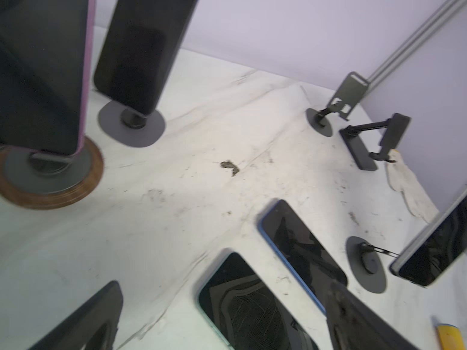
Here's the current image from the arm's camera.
**Question:** On which side of the glossy black phone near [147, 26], left or right as the camera sees it, should a brace go so it doesn't tip when the gripper pulls it sideways?
1. right
2. left
**Answer:** 1

**Question:** If the image were flipped top to bottom before planning, on which side, right or left, would the glossy black phone appear?
1. left
2. right
**Answer:** 1

